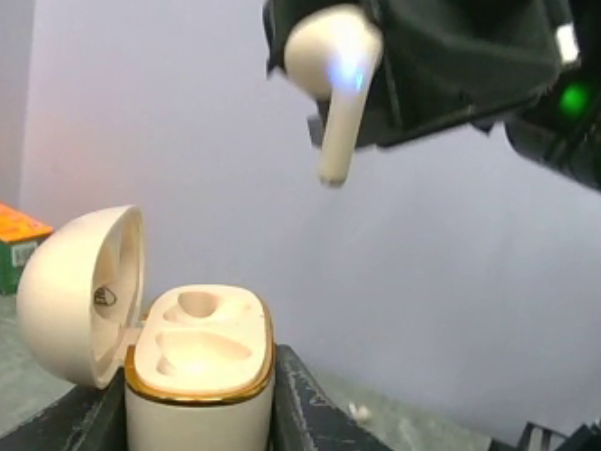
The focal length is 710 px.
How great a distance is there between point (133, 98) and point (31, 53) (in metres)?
0.166

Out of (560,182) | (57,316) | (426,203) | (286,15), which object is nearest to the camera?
(57,316)

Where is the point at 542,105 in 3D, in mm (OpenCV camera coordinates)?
(102, -50, 314)

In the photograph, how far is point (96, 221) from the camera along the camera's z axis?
0.111 metres

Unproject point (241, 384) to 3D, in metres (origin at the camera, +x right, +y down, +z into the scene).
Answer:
(-0.009, 0.023, 0.102)

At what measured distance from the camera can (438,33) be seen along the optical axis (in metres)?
0.147

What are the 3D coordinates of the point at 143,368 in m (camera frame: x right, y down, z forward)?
(-0.024, 0.022, 0.105)

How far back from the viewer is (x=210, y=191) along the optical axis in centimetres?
84.6

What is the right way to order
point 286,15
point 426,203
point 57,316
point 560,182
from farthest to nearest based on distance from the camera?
point 426,203 → point 560,182 → point 286,15 → point 57,316

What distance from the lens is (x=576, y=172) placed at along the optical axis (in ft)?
1.053

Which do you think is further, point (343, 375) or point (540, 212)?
point (343, 375)

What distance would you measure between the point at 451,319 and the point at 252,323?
674 millimetres

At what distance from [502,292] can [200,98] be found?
0.397m

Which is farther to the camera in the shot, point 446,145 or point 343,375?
point 343,375

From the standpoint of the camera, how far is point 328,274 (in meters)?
0.810

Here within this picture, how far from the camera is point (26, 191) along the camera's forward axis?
957mm

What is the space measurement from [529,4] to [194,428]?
0.470ft

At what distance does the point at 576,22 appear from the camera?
308 millimetres

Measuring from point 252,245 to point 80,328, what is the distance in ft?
2.443

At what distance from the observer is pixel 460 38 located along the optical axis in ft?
0.515

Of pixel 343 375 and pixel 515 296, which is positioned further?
pixel 343 375

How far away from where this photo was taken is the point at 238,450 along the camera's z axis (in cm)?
10.2

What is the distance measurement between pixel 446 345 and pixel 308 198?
0.219 meters
